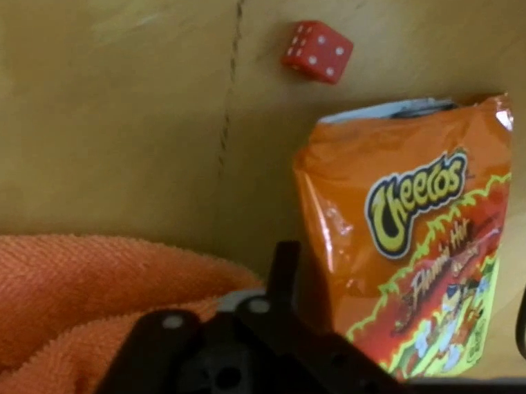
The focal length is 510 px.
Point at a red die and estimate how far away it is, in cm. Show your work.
Pixel: (318, 52)
Endpoints: (291, 40), (347, 64)
Apparent span = sqrt((347 - 291)**2 + (64 - 40)**2) = 61 px
Physical span ~ 1.9 cm
Depth = focal length * physical span / apparent span = 510 * 1.9 / 61 = 15.9 cm
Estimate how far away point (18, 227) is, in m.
0.145
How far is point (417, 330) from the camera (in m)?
0.174
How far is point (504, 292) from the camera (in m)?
0.258
